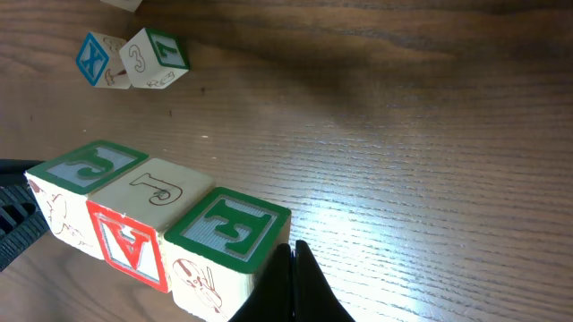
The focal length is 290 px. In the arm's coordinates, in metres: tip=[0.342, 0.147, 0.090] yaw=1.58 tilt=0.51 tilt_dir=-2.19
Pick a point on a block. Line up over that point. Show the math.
Block: pixel (226, 236)
Where the gripper would land: (347, 196)
Offset right in the picture ≈ -0.013 m
Offset up in the picture ≈ 0.013 m (as if seen from straight overhead; perspective puts the point's pixel below the landing spot)
Picture right, in the arm's axes = (cos(yaw), sin(yaw)) = (cos(1.58), sin(1.58)) = (-0.009, 1.000)
Picture up, in the arm's axes = (-sin(yaw), cos(yaw)) = (-1.000, -0.009)
Move = offset right × picture right + offset up × picture up = -0.013 × (-0.009, 1.000) + 0.013 × (-1.000, -0.009) = (-0.013, -0.013) m
Target = tip + move = (0.342, 0.147) + (-0.013, -0.013) = (0.329, 0.134) m
Length of the move = √((-0.013)² + (-0.013)²) = 0.018 m
Already lined up (within 0.02 m)? 0.018 < 0.02, so yes
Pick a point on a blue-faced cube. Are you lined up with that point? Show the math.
Blue-faced cube: pixel (98, 61)
Where the gripper would land: (347, 196)
Offset right in the picture ≈ -0.179 m
Offset up in the picture ≈ 0.090 m
Picture right, in the arm's axes = (cos(yaw), sin(yaw)) = (cos(1.58), sin(1.58)) = (-0.009, 1.000)
Picture up, in the arm's axes = (-sin(yaw), cos(yaw)) = (-1.000, -0.009)
Move = offset right × picture right + offset up × picture up = -0.179 × (-0.009, 1.000) + 0.090 × (-1.000, -0.009) = (-0.088, -0.180) m
Target = tip + move = (0.342, 0.147) + (-0.088, -0.180) = (0.254, -0.033) m
Length of the move = √((-0.088)² + (-0.180)²) = 0.200 m
Lined up (within 0.02 m)? 0.200 ≥ 0.02, so no
